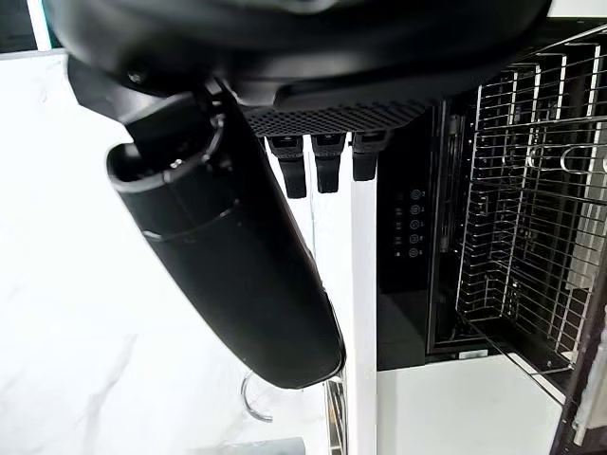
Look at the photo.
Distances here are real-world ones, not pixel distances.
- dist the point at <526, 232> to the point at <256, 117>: 59.5 cm
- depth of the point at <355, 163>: 15.8 cm
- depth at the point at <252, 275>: 6.5 cm
